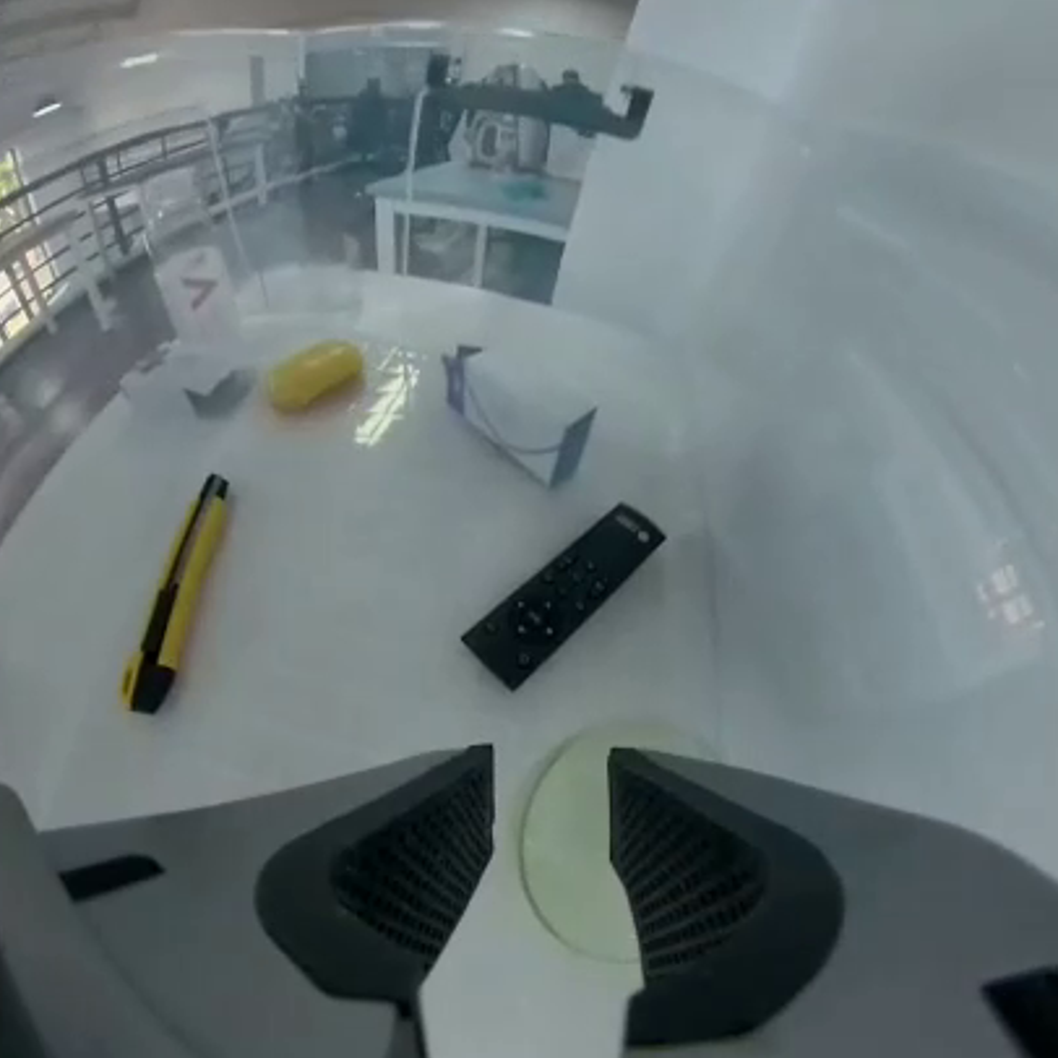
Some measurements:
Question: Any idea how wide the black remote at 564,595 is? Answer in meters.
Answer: 0.045 meters

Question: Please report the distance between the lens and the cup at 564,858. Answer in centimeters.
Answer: 19.8 centimeters

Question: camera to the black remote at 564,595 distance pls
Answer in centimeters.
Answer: 26.0 centimeters

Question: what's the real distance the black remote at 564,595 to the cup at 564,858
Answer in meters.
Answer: 0.162 meters

